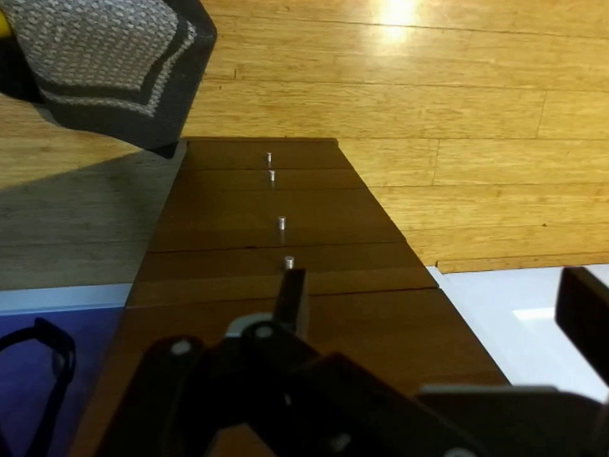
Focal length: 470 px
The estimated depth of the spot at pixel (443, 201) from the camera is 123.8 centimetres.
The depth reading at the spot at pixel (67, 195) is 117.0 centimetres.
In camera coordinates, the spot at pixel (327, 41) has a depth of 105.1 centimetres.
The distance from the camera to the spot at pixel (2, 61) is 100.3 centimetres.
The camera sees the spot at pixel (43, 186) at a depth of 115.7 centimetres.
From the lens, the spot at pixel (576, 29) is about 110.2 centimetres away.
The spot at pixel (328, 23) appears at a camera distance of 103.7 centimetres.
